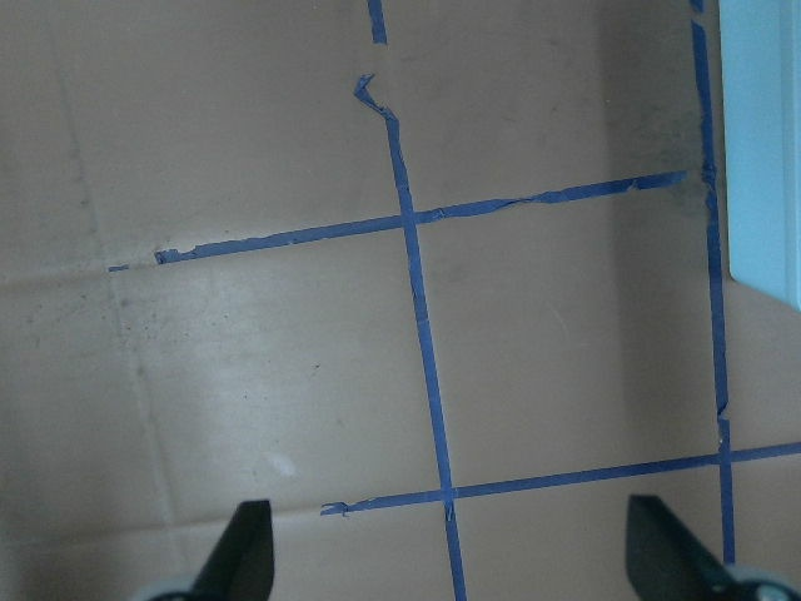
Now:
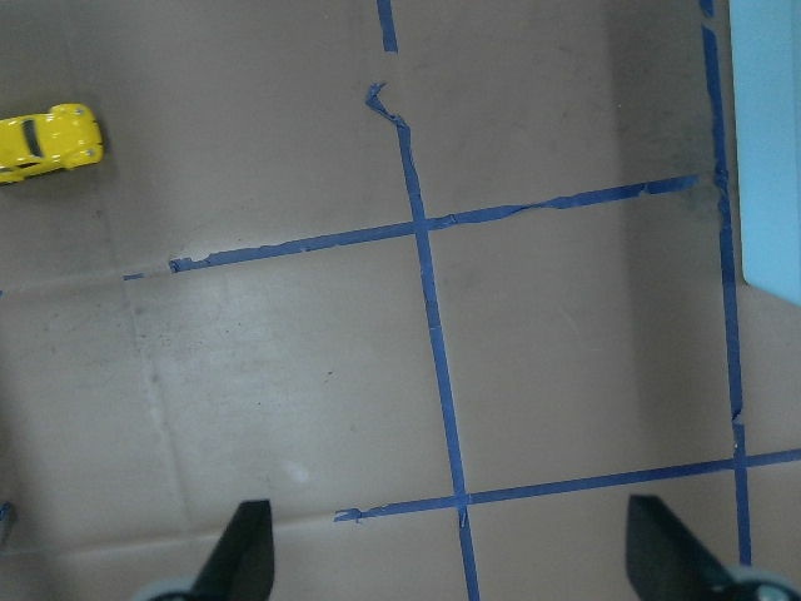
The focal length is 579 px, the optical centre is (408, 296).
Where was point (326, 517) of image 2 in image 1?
[312, 511]
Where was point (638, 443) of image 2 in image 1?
[625, 439]
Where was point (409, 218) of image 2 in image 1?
[397, 212]
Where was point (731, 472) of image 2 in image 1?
[716, 467]
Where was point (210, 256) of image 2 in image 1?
[197, 247]
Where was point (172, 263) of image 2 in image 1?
[158, 255]
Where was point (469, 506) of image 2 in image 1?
[456, 500]
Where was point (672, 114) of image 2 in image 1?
[661, 110]
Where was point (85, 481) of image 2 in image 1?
[70, 473]
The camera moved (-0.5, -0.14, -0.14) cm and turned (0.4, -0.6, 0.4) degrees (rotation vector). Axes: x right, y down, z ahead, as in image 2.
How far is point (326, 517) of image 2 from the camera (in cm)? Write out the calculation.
In image 1: (312, 511)
Lens distortion: small
With the camera's turn undone = (312, 511) rotated by (-0.4, 0.6, -0.4) degrees = (319, 516)
Shift in x = 319 - 326 = -7 px, too small to triangulate
Estimated depth: about 51.5 cm
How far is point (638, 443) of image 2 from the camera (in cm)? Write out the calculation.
In image 1: (625, 439)
Lens distortion: small
With the camera's turn undone = (625, 439) rotated by (-0.4, 0.6, -0.4) degrees = (633, 442)
Shift in x = 633 - 638 = -5 px, too small to triangulate
Estimated depth: about 49.3 cm
